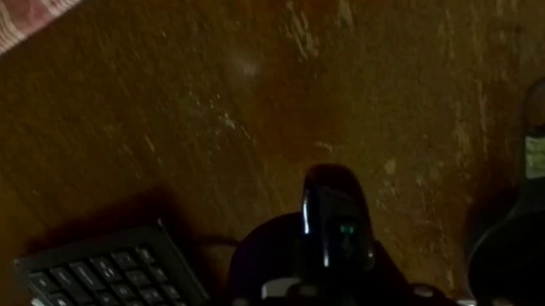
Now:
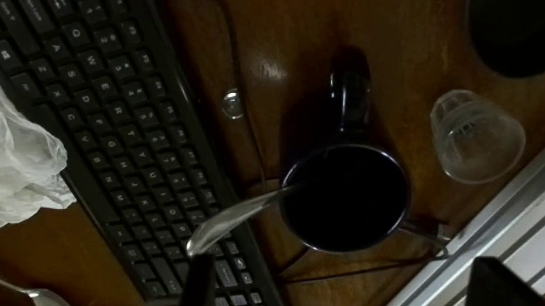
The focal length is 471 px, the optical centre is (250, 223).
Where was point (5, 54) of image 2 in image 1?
[61, 302]
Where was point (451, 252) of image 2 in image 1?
out of view
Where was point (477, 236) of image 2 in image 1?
out of view
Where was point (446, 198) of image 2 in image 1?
out of view
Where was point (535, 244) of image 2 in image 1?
out of view
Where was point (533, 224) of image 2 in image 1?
out of view
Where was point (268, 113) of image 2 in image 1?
out of view
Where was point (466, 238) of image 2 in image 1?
out of view
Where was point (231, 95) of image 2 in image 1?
out of view
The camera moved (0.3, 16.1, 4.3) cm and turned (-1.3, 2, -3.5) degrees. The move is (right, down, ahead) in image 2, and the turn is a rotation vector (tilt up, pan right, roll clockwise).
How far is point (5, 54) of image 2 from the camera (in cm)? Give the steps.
Match in image 1: (61, 302)
Lens distortion: small
Without the rotation = (61, 302) rotated by (1.3, -2, 3.5) degrees = (38, 280)
Shift in y = 280 - 54 = 226 px
Pixels from centre = 280 - 223 = 57 px
Depth = (focal length * move down - pixels from centre * move ahead) / shift = (471 * 16.1 - 57 * 4.3) / 226 = (7583.1 - 245.1) / 226 = 7338 / 226 = 32.5 cm
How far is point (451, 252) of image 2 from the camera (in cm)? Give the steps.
Match in image 1: out of view, so can't triangulate
Depth ~ 42.0 cm
